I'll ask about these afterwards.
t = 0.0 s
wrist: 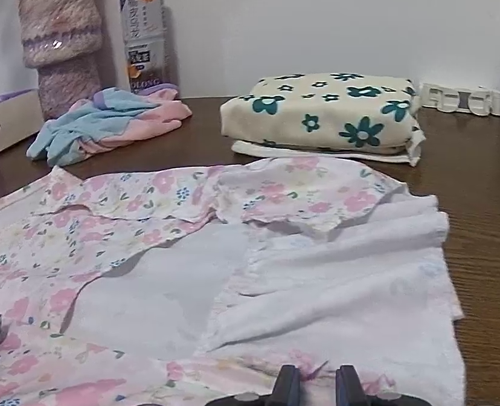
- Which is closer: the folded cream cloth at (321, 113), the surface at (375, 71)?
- The folded cream cloth at (321, 113).
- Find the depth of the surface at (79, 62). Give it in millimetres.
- Around 651 millimeters.
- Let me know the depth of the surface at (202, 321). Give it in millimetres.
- Around 200 millimeters.
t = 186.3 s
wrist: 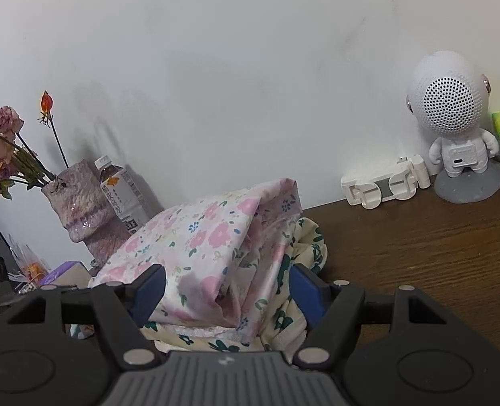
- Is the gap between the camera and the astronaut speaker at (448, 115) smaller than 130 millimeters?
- Nope.
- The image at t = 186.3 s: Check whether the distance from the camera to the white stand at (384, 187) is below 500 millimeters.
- Yep.
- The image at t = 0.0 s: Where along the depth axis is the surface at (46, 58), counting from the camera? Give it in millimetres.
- Around 610 millimeters.
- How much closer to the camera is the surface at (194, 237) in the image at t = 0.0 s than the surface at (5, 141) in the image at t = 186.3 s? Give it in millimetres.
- 170 millimeters.
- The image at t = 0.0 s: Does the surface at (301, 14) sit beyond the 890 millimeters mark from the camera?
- Nope.
